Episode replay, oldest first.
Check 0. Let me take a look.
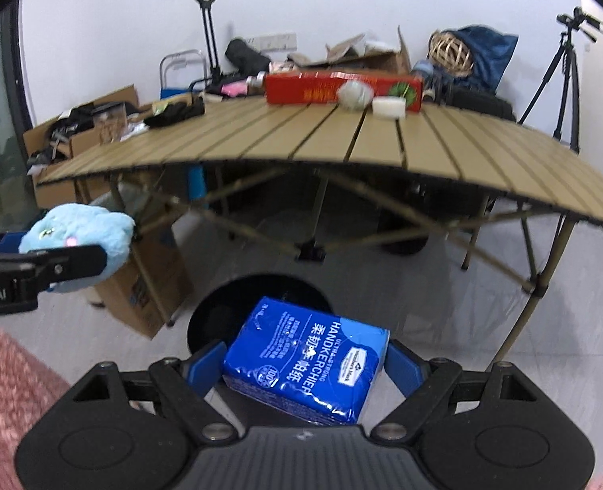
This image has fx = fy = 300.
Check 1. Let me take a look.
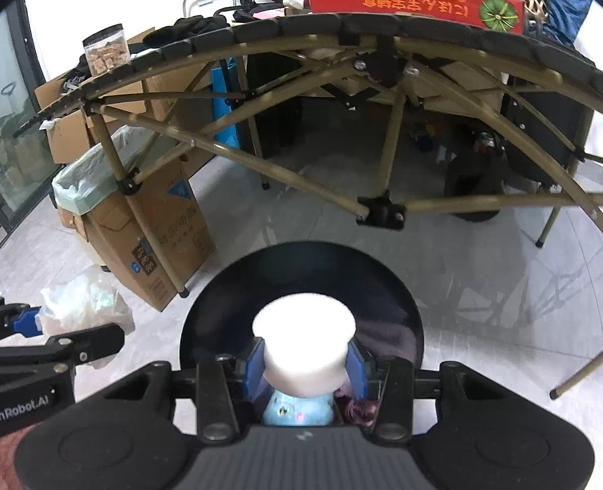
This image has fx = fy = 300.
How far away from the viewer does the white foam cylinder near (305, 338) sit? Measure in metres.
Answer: 0.136 meters
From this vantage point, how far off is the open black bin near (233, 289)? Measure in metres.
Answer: 0.320 meters
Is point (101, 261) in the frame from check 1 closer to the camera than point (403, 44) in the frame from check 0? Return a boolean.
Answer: True
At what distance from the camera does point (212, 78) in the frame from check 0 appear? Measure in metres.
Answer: 1.018 meters
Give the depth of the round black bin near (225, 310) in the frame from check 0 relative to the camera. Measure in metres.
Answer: 0.492 meters
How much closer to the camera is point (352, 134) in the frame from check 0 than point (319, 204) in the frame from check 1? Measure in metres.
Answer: 0.443 meters
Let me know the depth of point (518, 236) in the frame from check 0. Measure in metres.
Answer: 1.025 meters
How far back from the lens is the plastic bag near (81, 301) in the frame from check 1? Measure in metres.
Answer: 0.132 meters
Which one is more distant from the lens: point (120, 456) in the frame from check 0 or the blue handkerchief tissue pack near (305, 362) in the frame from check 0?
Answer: The blue handkerchief tissue pack near (305, 362) in the frame from check 0
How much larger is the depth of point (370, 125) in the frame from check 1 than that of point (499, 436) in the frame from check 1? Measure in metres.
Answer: 1.144 meters
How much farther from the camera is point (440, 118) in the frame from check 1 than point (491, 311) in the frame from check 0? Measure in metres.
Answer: 0.363 meters
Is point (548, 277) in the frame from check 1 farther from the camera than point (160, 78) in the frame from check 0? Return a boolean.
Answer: False
